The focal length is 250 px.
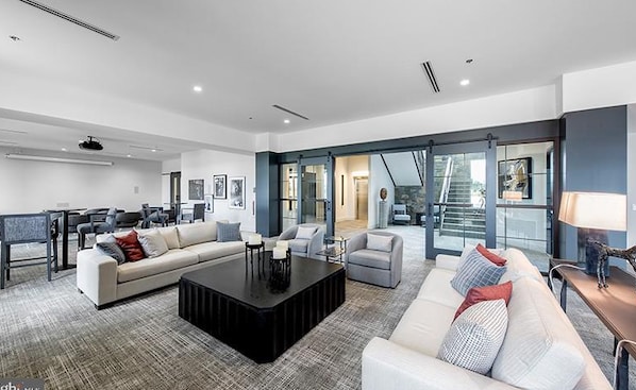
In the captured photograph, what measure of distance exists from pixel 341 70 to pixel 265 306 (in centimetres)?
325

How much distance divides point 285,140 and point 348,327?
19.6 ft

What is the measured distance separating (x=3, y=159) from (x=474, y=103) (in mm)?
14355

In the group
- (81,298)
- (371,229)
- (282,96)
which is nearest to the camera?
(81,298)

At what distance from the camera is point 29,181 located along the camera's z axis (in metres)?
9.16

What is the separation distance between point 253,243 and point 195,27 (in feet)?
8.25

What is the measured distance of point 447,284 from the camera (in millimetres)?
2639

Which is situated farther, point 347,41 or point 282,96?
point 282,96

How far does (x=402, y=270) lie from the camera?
180 inches

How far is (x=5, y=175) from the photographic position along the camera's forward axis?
28.6 ft

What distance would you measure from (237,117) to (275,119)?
0.89m

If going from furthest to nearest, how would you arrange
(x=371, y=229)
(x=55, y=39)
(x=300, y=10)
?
(x=371, y=229), (x=55, y=39), (x=300, y=10)

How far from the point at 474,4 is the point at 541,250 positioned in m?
4.35

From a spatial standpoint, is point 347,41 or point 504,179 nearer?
point 347,41

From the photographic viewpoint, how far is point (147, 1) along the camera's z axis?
2280 millimetres

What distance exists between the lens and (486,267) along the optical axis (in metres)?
2.30

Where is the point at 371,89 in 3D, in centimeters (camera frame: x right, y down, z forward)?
(93, -183, 439)

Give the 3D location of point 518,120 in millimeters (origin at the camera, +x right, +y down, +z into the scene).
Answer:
(3530, -1316, 4473)

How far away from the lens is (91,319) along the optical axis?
9.28 ft

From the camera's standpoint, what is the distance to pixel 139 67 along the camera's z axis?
3515mm

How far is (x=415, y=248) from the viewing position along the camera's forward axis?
641 centimetres

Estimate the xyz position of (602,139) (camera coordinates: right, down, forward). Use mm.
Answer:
(4019, -785, 3598)

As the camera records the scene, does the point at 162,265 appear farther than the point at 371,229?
No
